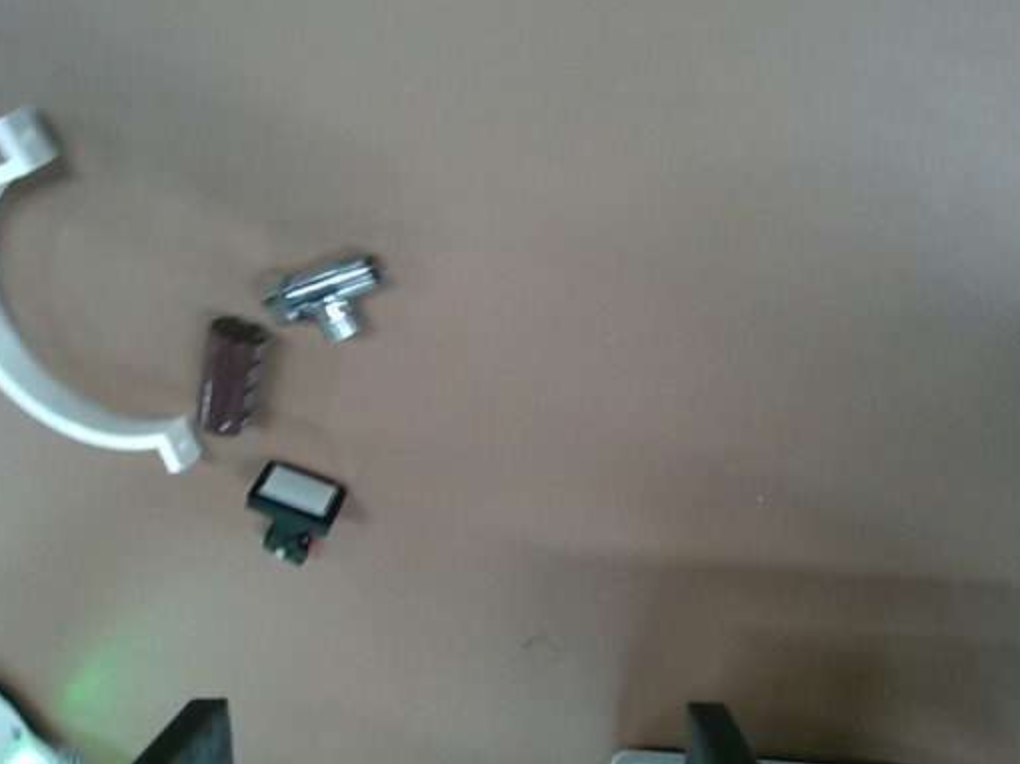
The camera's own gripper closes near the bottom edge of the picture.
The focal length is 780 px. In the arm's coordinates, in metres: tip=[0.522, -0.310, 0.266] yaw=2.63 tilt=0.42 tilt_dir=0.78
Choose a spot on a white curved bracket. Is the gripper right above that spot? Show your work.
White curved bracket: at (27, 145)
Going straight down, the gripper lands at: (547, 325)
Offset right in the image: about -0.252 m
Offset up in the image: about 0.093 m
Image right, in the arm's axes = (cos(yaw), sin(yaw)) = (cos(2.63), sin(2.63)) = (-0.872, 0.490)
Image up, in the arm's axes = (-sin(yaw), cos(yaw)) = (-0.490, -0.872)
Move = offset right * image right + offset up * image up = -0.252 * (-0.872, 0.490) + 0.093 * (-0.490, -0.872) = (0.174, -0.205) m
Target = tip + move = (0.522, -0.310) + (0.174, -0.205) = (0.696, -0.515) m
Distance to move = sqrt(0.174^2 + (-0.205)^2) = 0.269 m
Lined up (within 0.02 m)? 0.269 >= 0.02, so no
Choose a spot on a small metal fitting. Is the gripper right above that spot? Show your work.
Small metal fitting: at (321, 293)
Going straight down, the gripper lands at: (547, 325)
Offset right in the image: about -0.112 m
Offset up in the image: about 0.022 m
Image right, in the arm's axes = (cos(yaw), sin(yaw)) = (cos(2.63), sin(2.63)) = (-0.872, 0.490)
Image up, in the arm's axes = (-sin(yaw), cos(yaw)) = (-0.490, -0.872)
Move = offset right * image right + offset up * image up = -0.112 * (-0.872, 0.490) + 0.022 * (-0.490, -0.872) = (0.087, -0.074) m
Target = tip + move = (0.522, -0.310) + (0.087, -0.074) = (0.609, -0.384) m
Distance to move = sqrt(0.087^2 + (-0.074)^2) = 0.114 m
Lined up (within 0.02 m)? 0.114 >= 0.02, so no
